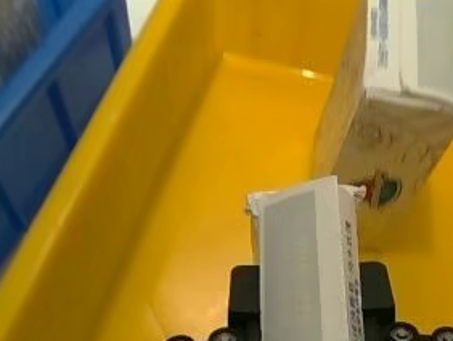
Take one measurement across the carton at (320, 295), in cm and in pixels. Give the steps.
Actual size ≈ 2.5 cm
Edge pixels: (259, 299), (362, 293)
Size in the image = sqrt((362 - 259)^2 + (299 - 293)^2) = 103 px
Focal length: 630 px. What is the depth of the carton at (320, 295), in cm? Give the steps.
Distance = focal length * actual size / size in the image = 630 * 2.5 / 103 = 15.3 cm
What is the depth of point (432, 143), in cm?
20.8
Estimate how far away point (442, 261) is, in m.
0.28
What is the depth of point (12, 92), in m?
0.23
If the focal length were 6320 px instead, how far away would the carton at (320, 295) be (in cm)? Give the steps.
Distance = focal length * actual size / size in the image = 6320 * 2.5 / 103 = 153.4 cm
